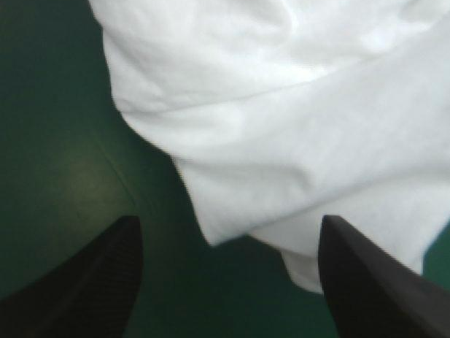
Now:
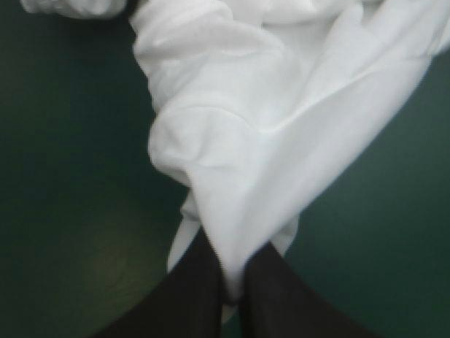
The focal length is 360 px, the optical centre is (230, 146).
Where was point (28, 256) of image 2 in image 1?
out of view
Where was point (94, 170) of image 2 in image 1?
out of view
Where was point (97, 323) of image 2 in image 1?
out of view
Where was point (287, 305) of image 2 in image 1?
on the gripper
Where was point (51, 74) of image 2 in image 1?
out of view
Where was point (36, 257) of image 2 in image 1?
out of view
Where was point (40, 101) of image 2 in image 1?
out of view
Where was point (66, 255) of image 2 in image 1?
out of view
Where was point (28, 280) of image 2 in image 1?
out of view
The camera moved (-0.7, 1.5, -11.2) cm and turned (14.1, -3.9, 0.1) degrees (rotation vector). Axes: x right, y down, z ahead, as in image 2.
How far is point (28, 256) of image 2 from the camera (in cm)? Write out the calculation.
In image 1: out of view, so can't triangulate
Depth ≈ 26.8 cm
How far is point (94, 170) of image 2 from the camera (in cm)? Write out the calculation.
In image 1: out of view, so can't triangulate
Depth ≈ 26.3 cm
